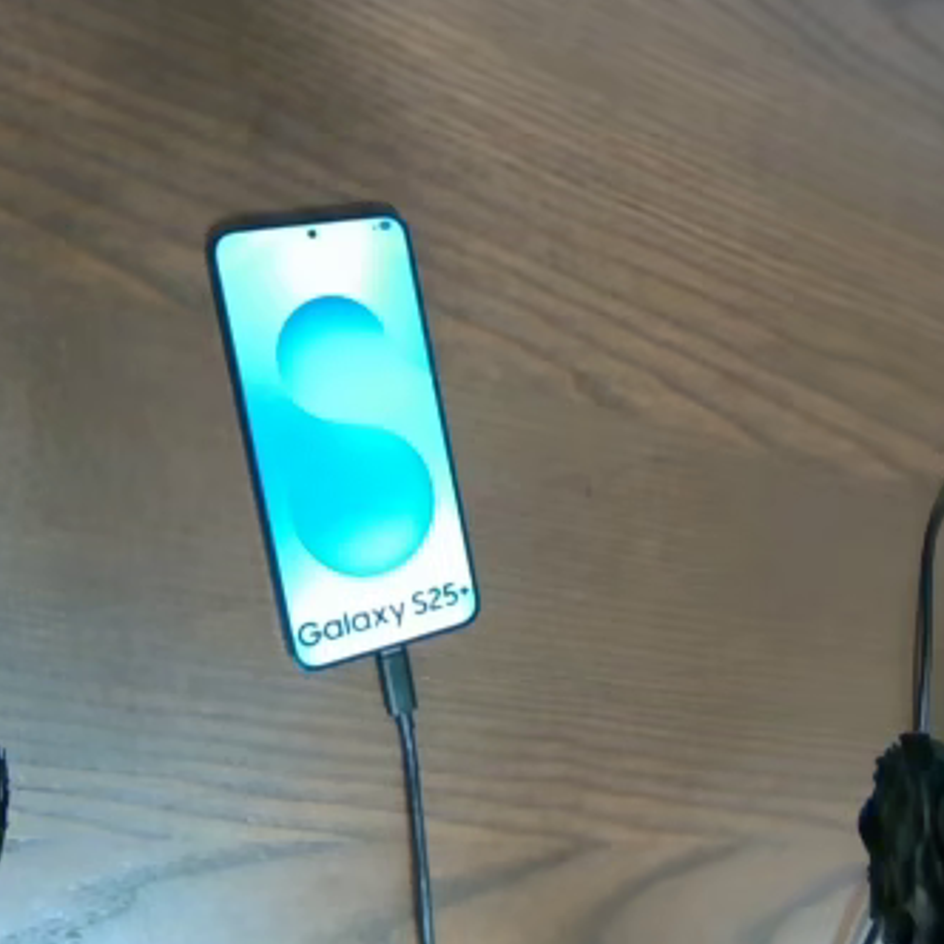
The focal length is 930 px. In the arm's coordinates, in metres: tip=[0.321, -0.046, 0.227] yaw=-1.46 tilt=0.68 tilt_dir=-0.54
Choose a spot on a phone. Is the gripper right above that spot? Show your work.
Phone: pixel (319, 297)
Where the gripper would land: (122, 610)
Gap right in the image ≈ 0.062 m
Gap up in the image ≈ 0.110 m
Image right, in the arm's axes = (cos(yaw), sin(yaw)) = (cos(-1.46), sin(-1.46)) = (0.111, -0.994)
Image up, in the arm's axes = (-sin(yaw), cos(yaw)) = (0.994, 0.111)
Move = gap right · image right + gap up · image up = 0.062 · (0.111, -0.994) + 0.110 · (0.994, 0.111) = (0.116, -0.049) m
New position = tip + move = (0.321, -0.046) + (0.116, -0.049) = (0.437, -0.095) m
Length of the move = √(0.116² + (-0.049)²) = 0.126 m
Lined up (within 0.02 m)? 0.126 ≥ 0.02, so no
